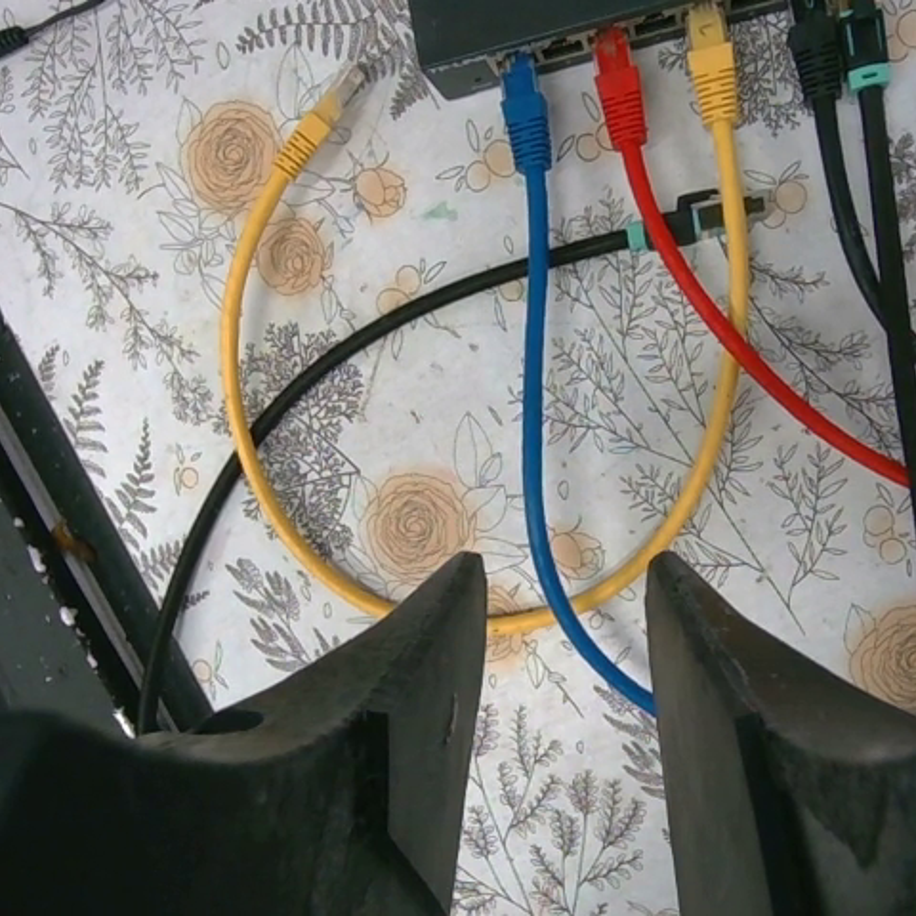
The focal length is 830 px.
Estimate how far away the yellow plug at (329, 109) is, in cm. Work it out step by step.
True span ~ 4.4 cm
Endpoints: (282, 170), (361, 68)
Span in pixels = sqrt((361 - 282)**2 + (170 - 68)**2) = 129 px
Distance = focal length * true span / span in pixels = 830 * 4.4 / 129 = 28.3 cm
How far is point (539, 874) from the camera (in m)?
0.290
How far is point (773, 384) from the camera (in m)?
0.246
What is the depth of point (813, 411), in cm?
24.7
